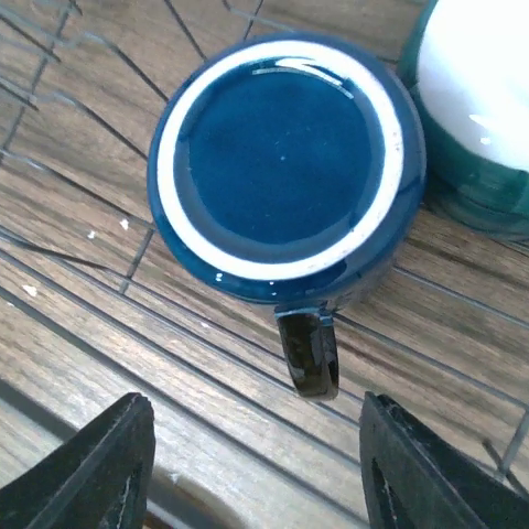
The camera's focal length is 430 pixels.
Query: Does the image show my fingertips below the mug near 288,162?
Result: Yes.
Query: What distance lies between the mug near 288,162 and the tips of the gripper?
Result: About 2.7 inches.
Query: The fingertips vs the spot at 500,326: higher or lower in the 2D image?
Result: Lower.
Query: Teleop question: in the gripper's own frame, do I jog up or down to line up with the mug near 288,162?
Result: Up.
